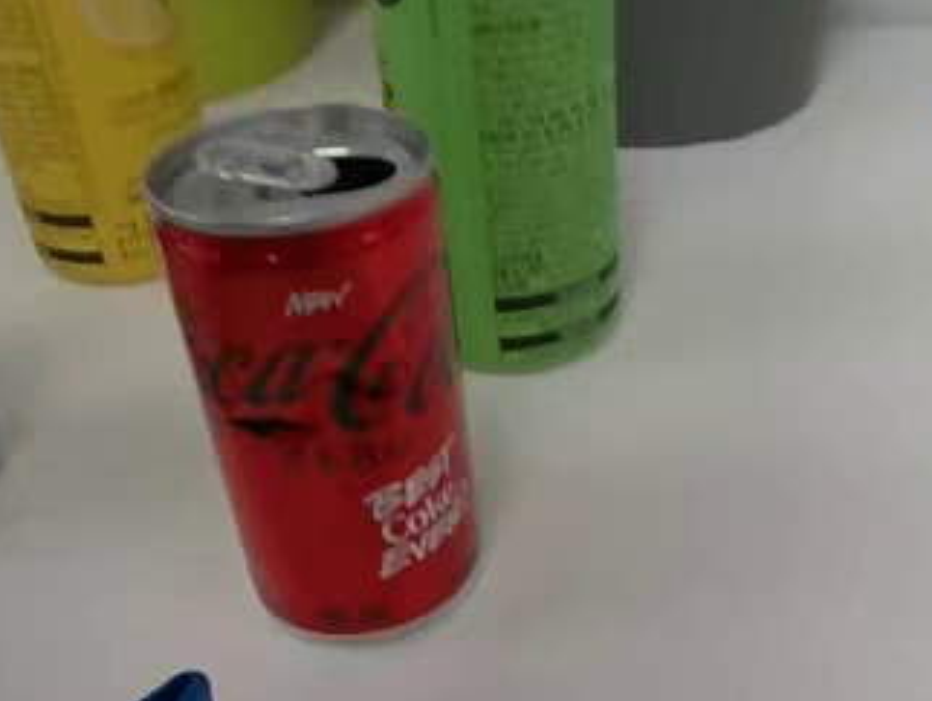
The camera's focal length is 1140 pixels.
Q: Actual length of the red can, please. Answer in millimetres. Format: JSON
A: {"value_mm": 112}
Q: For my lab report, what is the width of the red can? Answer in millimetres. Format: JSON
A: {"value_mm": 49}
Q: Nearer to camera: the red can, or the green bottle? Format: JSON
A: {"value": "red can"}
